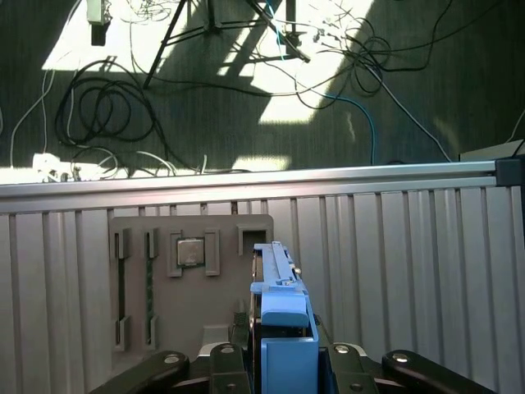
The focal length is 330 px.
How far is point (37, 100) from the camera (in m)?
1.226
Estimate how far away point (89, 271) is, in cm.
41.2
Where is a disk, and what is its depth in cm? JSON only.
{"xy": [283, 319], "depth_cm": 11.6}
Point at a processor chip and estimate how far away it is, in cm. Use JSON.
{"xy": [189, 251], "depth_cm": 40.7}
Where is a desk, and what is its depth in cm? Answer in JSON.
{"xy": [410, 271], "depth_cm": 45.3}
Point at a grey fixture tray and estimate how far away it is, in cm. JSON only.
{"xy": [139, 271], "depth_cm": 40.6}
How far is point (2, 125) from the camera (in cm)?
121.4
